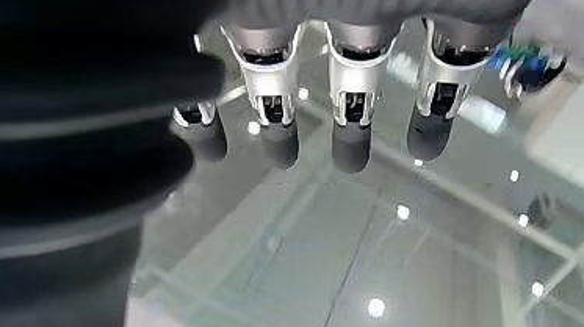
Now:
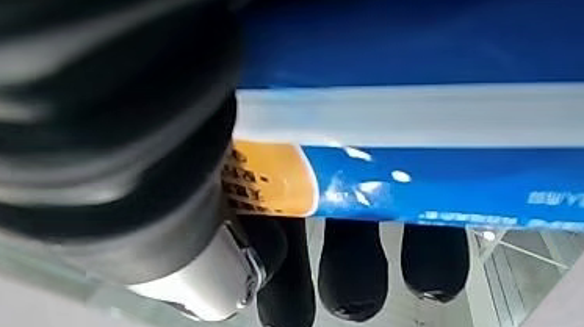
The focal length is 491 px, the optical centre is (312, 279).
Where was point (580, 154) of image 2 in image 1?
moved
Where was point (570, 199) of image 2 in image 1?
moved
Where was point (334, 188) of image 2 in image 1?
moved
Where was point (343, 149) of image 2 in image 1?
moved
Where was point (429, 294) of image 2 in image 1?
moved
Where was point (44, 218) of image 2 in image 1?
on the gripper
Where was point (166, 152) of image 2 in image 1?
on the gripper
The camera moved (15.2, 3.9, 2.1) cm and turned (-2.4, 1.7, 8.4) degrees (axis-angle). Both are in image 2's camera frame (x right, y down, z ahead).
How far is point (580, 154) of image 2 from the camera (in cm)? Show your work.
In image 1: it moved, so can't triangulate
Estimated depth ≈ 7.2 cm
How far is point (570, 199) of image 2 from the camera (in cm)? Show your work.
In image 1: it moved, so can't triangulate
Estimated depth ≈ 7.9 cm
